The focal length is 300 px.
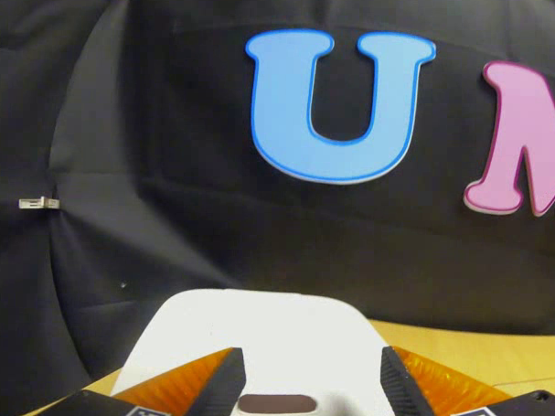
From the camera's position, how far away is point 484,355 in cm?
42.4

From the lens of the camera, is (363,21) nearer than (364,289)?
Yes

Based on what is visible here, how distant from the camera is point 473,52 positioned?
1.145 feet

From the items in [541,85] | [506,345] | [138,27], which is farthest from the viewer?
[138,27]

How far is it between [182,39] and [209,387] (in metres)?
0.71

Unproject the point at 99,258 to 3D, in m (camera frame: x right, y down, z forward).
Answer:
(-0.439, 0.131, 0.611)

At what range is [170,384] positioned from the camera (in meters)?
0.10

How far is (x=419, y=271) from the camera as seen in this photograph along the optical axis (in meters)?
0.51

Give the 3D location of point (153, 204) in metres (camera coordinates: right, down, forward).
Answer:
(-0.304, -0.012, 0.669)

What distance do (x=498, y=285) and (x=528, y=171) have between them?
0.908ft

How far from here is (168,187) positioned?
25.37 inches

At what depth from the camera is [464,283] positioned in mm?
483

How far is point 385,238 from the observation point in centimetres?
50.8

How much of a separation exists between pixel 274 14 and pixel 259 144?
30.7cm

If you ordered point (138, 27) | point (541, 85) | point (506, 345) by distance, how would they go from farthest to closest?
point (138, 27)
point (506, 345)
point (541, 85)

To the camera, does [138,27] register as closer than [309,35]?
No

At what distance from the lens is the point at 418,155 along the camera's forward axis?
441 millimetres

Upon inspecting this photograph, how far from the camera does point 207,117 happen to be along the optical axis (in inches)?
22.09

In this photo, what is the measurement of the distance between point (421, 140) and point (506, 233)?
26.1 cm

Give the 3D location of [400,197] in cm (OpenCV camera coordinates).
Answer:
(21.3, -2.1, 47.3)

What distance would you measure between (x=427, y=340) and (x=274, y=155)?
53.2cm

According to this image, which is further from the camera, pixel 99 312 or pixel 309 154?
pixel 99 312

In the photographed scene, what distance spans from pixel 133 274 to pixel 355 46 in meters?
0.74
